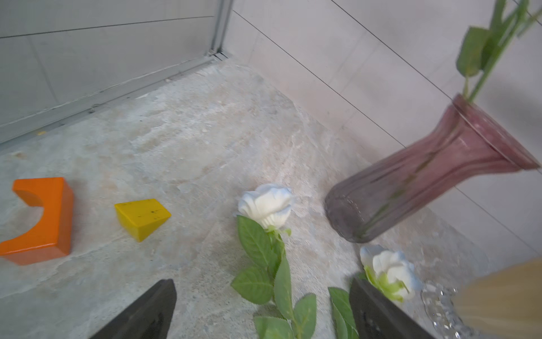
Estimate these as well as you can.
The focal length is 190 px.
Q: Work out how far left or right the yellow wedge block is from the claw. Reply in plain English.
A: Roughly 0.113 m to the left for the yellow wedge block.
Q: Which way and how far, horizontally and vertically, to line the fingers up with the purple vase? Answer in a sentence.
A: The move is 0.216 m to the right and 0.024 m up.
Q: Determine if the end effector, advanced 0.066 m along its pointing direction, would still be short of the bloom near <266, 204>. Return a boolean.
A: true
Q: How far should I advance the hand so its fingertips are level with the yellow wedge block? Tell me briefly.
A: 0.080 m in the pointing direction.
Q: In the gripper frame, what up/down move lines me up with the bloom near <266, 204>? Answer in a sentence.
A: The gripper's vertical error to the bloom near <266, 204>, expressed in its own frame, is 0.037 m down.
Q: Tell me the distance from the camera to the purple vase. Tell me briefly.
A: Maybe 0.199 m.
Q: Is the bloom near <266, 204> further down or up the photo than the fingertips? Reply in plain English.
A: In the photo, the bloom near <266, 204> appears further up.
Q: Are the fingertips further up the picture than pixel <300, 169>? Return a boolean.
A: False.
